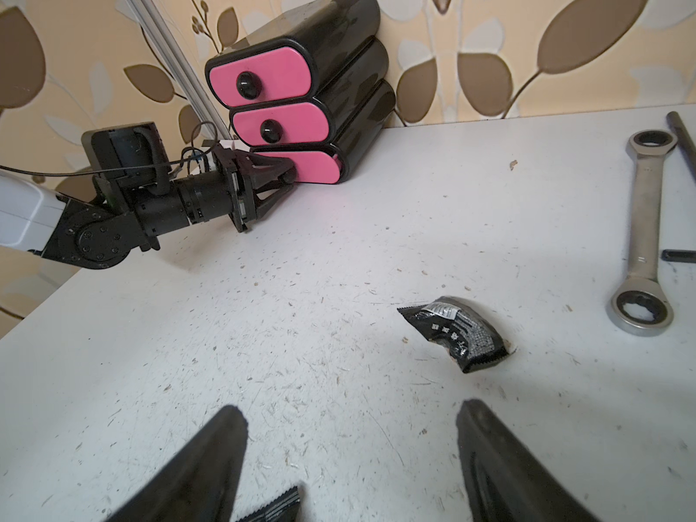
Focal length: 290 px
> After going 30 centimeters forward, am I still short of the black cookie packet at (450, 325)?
no
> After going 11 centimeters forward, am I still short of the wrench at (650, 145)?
yes
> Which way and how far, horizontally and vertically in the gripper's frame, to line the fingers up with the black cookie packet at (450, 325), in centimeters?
Aligning the claw with the black cookie packet at (450, 325) in the gripper frame takes 7.9 centimeters right and 5.5 centimeters down.
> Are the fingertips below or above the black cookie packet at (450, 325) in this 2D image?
In the 2D image, the fingertips are below the black cookie packet at (450, 325).
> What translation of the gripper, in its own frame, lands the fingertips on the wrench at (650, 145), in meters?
Measured from the fingertips in the gripper's frame, the wrench at (650, 145) lies 0.312 meters right, 0.049 meters up and 0.256 meters forward.
